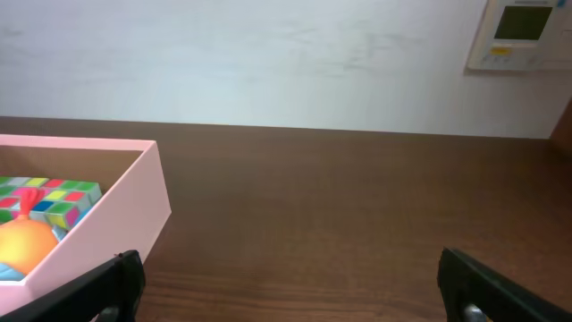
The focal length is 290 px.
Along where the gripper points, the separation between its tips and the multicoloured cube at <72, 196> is 19 centimetres.
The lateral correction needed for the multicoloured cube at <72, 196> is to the left.
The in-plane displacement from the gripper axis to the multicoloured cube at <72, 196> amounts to 22 centimetres to the left and 9 centimetres down.
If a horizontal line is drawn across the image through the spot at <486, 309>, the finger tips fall above it.
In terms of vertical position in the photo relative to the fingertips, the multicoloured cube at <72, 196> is further up.
